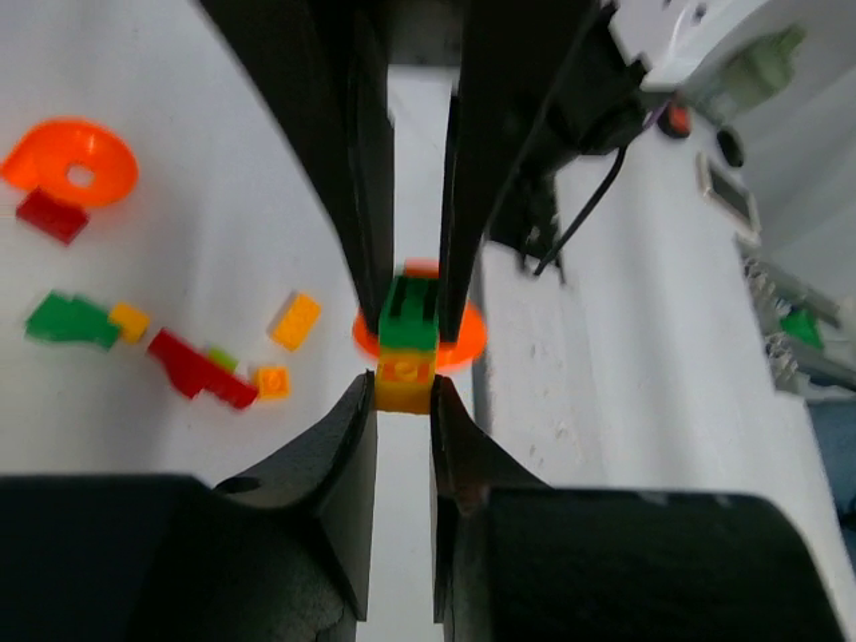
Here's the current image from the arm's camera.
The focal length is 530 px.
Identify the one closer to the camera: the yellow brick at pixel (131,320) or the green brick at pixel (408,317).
The green brick.
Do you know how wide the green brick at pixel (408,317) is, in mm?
~14 mm.
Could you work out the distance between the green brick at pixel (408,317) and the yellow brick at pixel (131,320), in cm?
~16.3 cm.
